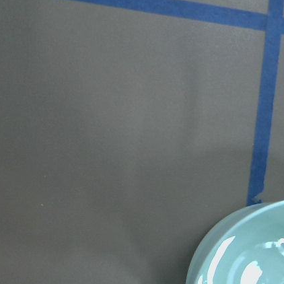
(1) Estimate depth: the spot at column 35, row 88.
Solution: about 17.7 centimetres
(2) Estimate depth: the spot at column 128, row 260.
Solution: about 18.1 centimetres
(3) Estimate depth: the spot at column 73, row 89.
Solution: about 17.8 centimetres
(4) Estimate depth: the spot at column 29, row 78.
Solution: about 17.6 centimetres
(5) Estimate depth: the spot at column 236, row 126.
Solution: about 18.3 centimetres
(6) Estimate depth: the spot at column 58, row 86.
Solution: about 17.7 centimetres
